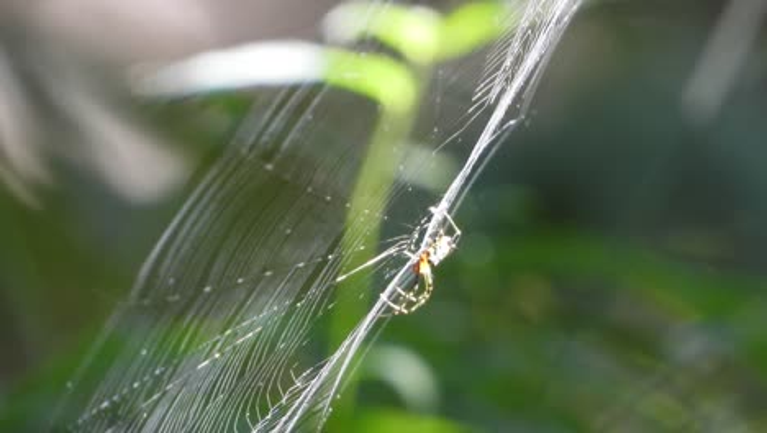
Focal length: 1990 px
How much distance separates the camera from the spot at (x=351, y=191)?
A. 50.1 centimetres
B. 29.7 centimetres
B. 29.7 centimetres
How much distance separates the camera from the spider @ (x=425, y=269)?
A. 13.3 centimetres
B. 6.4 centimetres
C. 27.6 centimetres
C. 27.6 centimetres
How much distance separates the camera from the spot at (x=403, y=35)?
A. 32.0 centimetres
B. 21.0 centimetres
A. 32.0 centimetres
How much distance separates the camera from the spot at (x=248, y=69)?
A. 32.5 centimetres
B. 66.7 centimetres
A. 32.5 centimetres
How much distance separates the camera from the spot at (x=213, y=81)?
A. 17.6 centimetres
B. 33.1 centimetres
B. 33.1 centimetres
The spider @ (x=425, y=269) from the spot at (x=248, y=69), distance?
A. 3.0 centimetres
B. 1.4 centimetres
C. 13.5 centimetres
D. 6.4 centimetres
D. 6.4 centimetres
